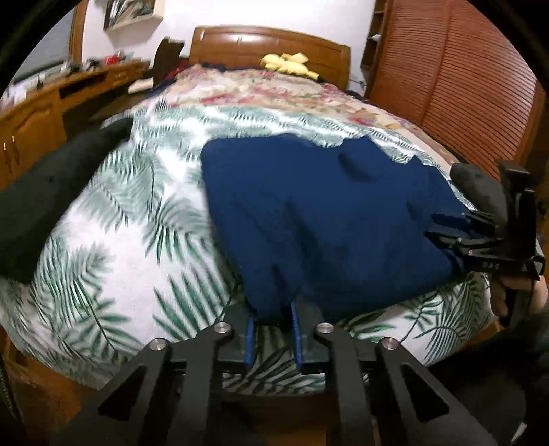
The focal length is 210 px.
Which object lies further away from the lens, the spot at pixel column 246, row 267 or the spot at pixel column 307, row 57?
The spot at pixel column 307, row 57.
Of the spot at pixel column 368, row 348 and the spot at pixel column 275, row 306, which lies nearer to the camera?
The spot at pixel column 368, row 348.
If I'm looking through this camera, how far away is the spot at pixel column 267, row 391?
About 0.109 metres.
Looking at this photo, what's the depth of the spot at pixel column 269, row 60?
About 1.323 metres.
How long would a straight line from the spot at pixel column 269, row 60 to the spot at pixel column 267, row 391 be?
About 1.905 metres.
what is distance of the spot at pixel column 356, row 285 to the camera
About 0.128 metres.
